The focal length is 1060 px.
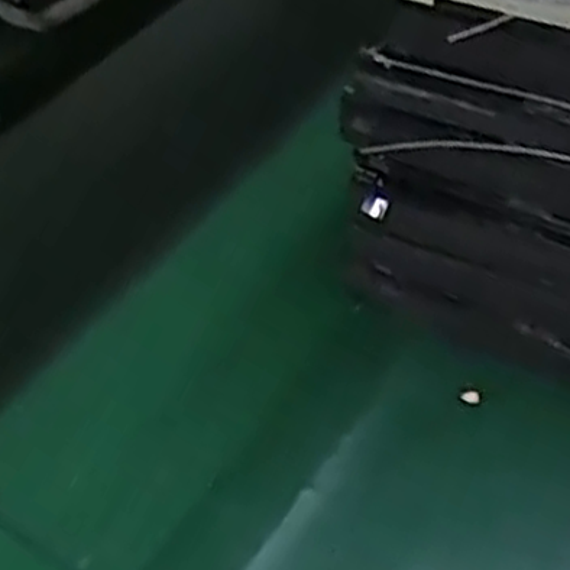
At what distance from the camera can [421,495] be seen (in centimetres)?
49.2

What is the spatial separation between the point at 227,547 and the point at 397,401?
0.348 feet

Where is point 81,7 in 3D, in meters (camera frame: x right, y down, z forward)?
(-0.155, -0.210, 0.789)

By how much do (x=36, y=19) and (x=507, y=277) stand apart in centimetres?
45.5

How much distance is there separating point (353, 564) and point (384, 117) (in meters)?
0.194

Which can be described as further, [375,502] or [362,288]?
[362,288]

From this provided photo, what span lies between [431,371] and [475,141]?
13.1 cm

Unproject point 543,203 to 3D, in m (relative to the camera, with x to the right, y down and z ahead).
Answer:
(0.110, -0.035, 0.450)

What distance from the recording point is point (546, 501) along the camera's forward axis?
1.574 feet

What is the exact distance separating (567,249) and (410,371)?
0.360 ft

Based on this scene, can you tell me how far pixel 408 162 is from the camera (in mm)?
475

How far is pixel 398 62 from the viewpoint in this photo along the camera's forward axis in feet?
1.513

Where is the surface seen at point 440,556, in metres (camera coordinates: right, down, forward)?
(0.067, 0.116, 0.471)

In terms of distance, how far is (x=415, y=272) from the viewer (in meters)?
0.522

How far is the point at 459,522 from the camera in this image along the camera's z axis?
48.2 centimetres

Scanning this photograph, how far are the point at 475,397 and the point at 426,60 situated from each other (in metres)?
0.166

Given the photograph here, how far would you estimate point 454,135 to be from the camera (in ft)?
1.478

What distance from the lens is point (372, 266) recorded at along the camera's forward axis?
0.533 metres

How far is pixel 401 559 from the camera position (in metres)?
0.470
